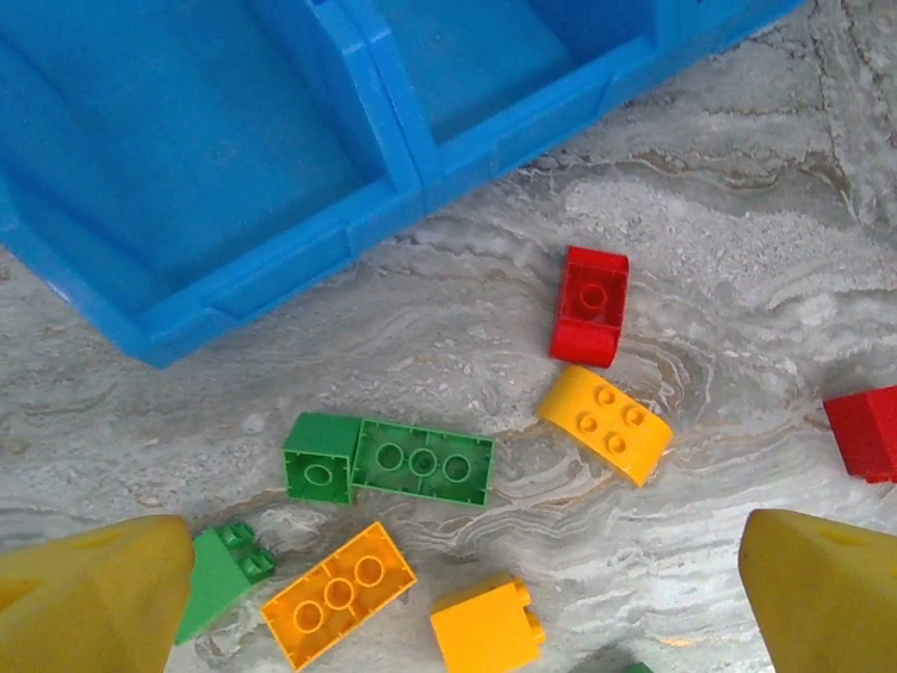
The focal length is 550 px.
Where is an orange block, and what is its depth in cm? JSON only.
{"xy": [366, 574], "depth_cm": 24.7}
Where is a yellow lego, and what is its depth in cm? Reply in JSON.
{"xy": [583, 405], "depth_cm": 26.5}
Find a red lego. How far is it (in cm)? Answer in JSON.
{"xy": [596, 276], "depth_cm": 28.4}
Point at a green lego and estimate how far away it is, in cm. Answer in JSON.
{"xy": [231, 564], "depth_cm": 23.5}
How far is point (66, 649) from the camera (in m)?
0.066
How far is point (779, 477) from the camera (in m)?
0.274
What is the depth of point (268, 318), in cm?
29.9
